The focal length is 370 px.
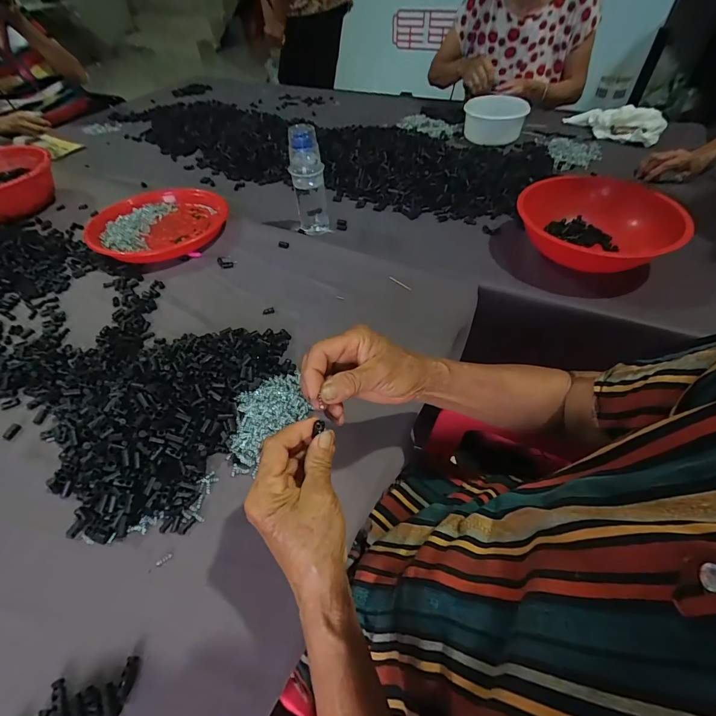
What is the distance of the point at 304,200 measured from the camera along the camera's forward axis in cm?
74.0

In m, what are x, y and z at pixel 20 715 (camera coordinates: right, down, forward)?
(-0.259, 0.274, 0.282)

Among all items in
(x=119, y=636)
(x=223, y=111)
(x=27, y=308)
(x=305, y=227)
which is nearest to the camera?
(x=119, y=636)

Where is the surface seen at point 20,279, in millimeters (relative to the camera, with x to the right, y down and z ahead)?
(-580, -135, 633)

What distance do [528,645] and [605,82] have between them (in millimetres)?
2466

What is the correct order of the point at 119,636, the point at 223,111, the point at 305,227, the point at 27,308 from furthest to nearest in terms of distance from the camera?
the point at 223,111 → the point at 305,227 → the point at 27,308 → the point at 119,636

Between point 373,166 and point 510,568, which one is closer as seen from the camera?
point 510,568

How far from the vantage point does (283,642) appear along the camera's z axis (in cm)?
31.3

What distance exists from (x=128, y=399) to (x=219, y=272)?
12.10 inches

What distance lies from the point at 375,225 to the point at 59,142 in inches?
39.94

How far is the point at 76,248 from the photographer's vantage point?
693 millimetres

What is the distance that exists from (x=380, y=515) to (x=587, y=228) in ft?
2.005

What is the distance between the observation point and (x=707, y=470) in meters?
0.206

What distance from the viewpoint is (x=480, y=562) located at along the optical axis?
0.305 meters

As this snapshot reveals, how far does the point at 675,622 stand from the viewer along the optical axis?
0.167 meters

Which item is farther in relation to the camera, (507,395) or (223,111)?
(223,111)

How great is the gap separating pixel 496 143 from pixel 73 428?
1.053 m

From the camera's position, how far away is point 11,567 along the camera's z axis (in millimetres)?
347

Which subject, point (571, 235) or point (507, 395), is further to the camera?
point (571, 235)

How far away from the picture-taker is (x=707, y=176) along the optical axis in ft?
2.534

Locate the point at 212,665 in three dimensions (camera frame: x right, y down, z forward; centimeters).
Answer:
(-12.0, 25.3, 30.2)

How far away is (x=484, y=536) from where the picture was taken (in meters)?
0.323

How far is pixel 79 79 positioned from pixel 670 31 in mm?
2345
